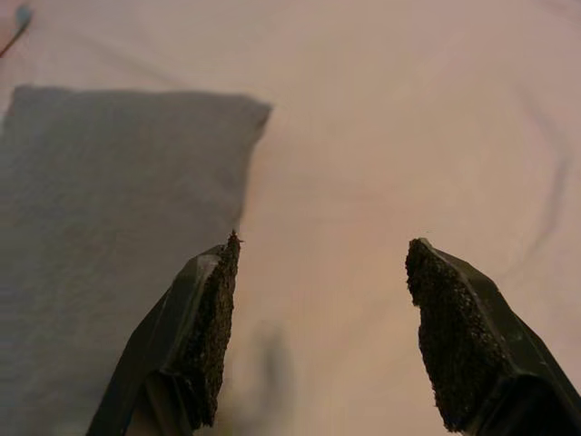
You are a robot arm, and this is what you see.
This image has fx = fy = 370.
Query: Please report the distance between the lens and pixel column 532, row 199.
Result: approximately 39.2 cm
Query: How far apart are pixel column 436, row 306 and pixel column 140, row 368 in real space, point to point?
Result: approximately 7.0 cm
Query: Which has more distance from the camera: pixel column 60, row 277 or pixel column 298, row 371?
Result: pixel column 298, row 371
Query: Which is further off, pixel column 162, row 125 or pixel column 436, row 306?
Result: pixel column 162, row 125
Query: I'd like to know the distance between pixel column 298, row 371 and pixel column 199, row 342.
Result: approximately 24.8 cm
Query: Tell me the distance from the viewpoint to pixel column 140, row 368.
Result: approximately 6.6 cm
